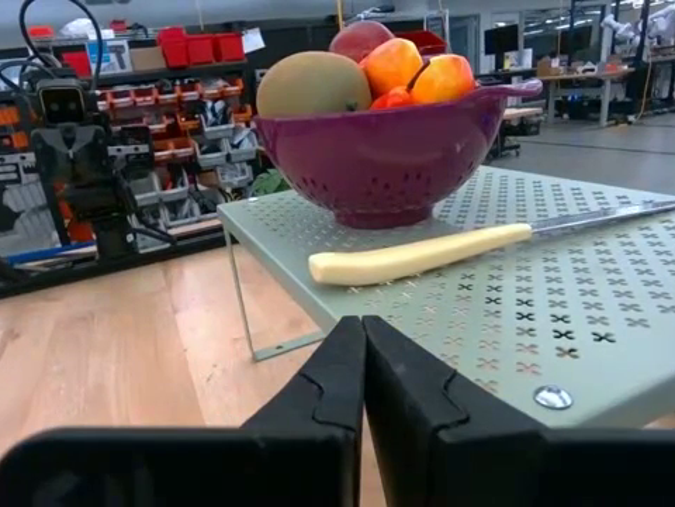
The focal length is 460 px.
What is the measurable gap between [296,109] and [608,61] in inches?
249.01

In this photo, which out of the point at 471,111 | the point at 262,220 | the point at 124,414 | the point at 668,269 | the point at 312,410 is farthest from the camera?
the point at 124,414

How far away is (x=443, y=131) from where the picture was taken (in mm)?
223

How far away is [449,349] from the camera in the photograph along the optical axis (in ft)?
0.50

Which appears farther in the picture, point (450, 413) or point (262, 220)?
point (262, 220)

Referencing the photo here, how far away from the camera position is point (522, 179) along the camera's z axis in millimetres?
352

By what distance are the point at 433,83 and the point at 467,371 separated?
14.6 centimetres

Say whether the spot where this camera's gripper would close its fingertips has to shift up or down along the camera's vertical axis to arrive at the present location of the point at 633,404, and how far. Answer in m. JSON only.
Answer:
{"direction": "down", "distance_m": 0.021}

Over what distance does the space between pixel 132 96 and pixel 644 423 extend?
2.50 meters

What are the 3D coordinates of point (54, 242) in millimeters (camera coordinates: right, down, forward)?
(-1730, -65, 2689)

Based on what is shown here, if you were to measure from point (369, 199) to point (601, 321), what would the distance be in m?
0.13

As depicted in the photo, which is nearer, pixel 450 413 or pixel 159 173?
pixel 450 413

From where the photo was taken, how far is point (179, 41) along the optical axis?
221.3 cm

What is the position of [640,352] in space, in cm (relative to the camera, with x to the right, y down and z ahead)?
(9.1, 3.0, 14.1)

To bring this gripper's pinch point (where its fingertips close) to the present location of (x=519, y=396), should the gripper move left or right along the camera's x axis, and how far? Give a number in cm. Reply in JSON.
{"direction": "right", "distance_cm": 4.5}

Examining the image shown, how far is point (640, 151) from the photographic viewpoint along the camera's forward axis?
4666mm

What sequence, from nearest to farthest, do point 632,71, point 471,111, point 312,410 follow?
1. point 312,410
2. point 471,111
3. point 632,71

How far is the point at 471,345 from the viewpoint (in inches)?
6.04

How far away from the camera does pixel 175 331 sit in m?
0.50

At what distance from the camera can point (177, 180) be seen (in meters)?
2.39

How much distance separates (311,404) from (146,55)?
2.54 meters

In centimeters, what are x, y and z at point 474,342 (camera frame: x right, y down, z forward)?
(4.6, 3.0, 15.5)

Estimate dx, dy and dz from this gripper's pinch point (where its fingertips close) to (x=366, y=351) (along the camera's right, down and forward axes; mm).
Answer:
(0, -1, -22)

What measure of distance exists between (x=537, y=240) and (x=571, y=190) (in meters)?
0.10

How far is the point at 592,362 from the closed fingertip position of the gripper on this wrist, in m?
0.08

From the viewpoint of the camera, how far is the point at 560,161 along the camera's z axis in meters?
4.71

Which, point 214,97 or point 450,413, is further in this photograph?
point 214,97
